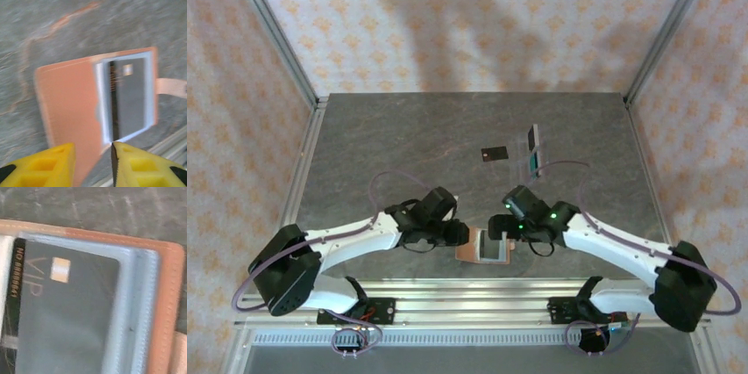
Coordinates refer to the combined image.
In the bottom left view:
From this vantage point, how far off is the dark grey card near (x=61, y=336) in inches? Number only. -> 6.8
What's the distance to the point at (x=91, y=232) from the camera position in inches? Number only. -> 6.7
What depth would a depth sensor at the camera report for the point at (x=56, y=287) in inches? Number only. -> 6.7
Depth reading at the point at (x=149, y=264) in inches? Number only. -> 6.1
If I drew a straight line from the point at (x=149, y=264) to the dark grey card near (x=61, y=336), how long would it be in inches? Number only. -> 2.2
